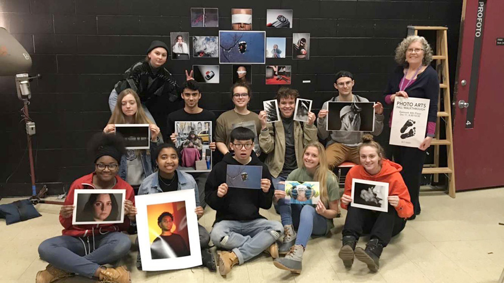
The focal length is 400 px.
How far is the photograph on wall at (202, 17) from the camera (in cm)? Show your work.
Edges: (190, 17), (218, 17)
True size ≈ 27.3 cm
Apparent size = 218 - 190 = 28 px
Depth = focal length × true size / apparent size = 400 × 27.3 / 28 = 390.0 cm
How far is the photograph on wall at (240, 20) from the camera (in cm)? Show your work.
Edges: (241, 8), (241, 30)
True size ≈ 21.9 cm
Apparent size = 30 - 8 = 22 px
Depth = focal length × true size / apparent size = 400 × 21.9 / 22 = 398.2 cm
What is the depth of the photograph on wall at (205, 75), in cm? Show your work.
Edges: (193, 74), (219, 74)
True size ≈ 26.3 cm
Apparent size = 219 - 193 = 26 px
Depth = focal length × true size / apparent size = 400 × 26.3 / 26 = 404.6 cm
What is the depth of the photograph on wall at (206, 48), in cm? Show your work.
Edges: (192, 46), (218, 46)
True size ≈ 26.0 cm
Apparent size = 218 - 192 = 26 px
Depth = focal length × true size / apparent size = 400 × 26.0 / 26 = 400.0 cm
